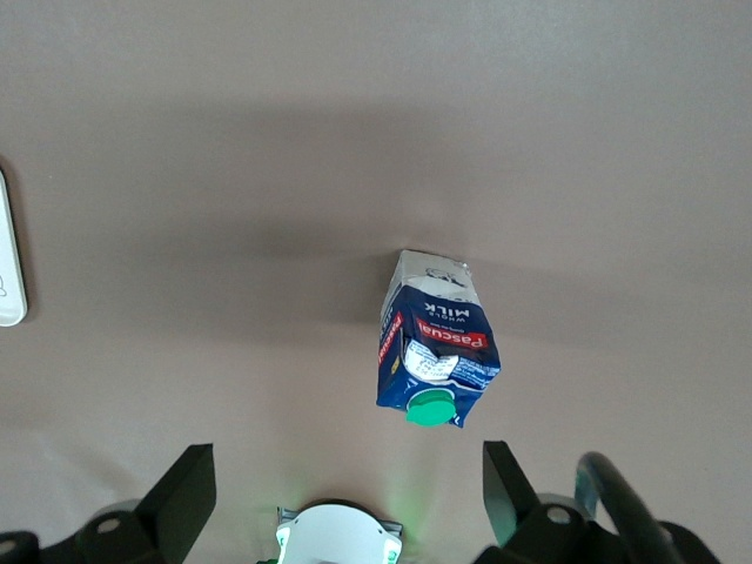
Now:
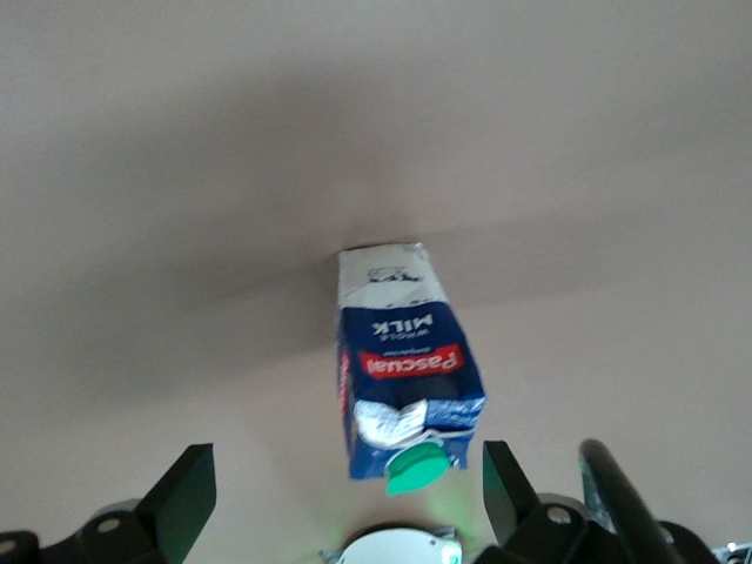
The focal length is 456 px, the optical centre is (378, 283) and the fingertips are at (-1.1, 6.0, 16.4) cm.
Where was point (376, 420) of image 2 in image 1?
[421, 357]
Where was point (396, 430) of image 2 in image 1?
[432, 369]
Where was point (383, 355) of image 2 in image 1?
[429, 324]
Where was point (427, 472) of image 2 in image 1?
[439, 413]
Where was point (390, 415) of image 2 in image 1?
[431, 357]
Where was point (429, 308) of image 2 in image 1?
[468, 306]
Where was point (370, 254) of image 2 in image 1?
[428, 258]
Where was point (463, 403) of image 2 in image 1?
[483, 367]
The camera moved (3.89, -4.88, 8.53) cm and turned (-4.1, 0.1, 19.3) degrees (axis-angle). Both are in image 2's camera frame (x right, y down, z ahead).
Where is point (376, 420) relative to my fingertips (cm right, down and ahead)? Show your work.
Same point in image 1: (421, 357)
Lens distortion: small
With the camera's turn undone = (421, 357) rotated by (4.1, -0.1, -19.3) degrees = (436, 306)
Parallax in y = 306 - 420 = -114 px
Pixels from centre = 306 - 283 = 23 px
Depth = (focal length * move down - pixels from centre * move ahead) / parallax = (456 * (-4.88) - 23 * 8.53) / (-114) = (-2225.28 - 196.19) / (-114) = -2421.47 / (-114) = 21.2 cm
Right of the camera = (x - centre x) * depth / focal length = (376 - 378) * 21.2 / 456 = -0.1 cm
Down from the camera = (y - centre y) * depth / focal length = (420 - 283) * 21.2 / 456 = 6.4 cm
Offset = (right, down, depth) - fingertips = (-0.1, 6.4, 21.2) - (-1.1, 6.0, 16.4) = (1.0, 0.4, 4.8) cm
Between the fingers? no
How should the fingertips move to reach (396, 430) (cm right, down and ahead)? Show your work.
Same point in image 1: (432, 369)
Lens distortion: small
With the camera's turn undone = (432, 369) rotated by (4.1, -0.1, -19.3) degrees = (450, 314)
Parallax in y = 314 - 430 = -116 px
Pixels from centre = 314 - 283 = 31 px
Depth = (focal length * move down - pixels from centre * move ahead) / parallax = (456 * (-4.88) - 31 * 8.53) / (-116) = (-2225.28 - 264.43) / (-116) = -2489.71 / (-116) = 21.5 cm
Right of the camera = (x - centre x) * depth / focal length = (396 - 378) * 21.5 / 456 = 0.8 cm
Down from the camera = (y - centre y) * depth / focal length = (430 - 283) * 21.5 / 456 = 6.9 cm
Offset = (right, down, depth) - fingertips = (0.8, 6.9, 21.5) - (-1.1, 6.0, 16.4) = (1.9, 0.9, 5.1) cm
Between the fingers? no
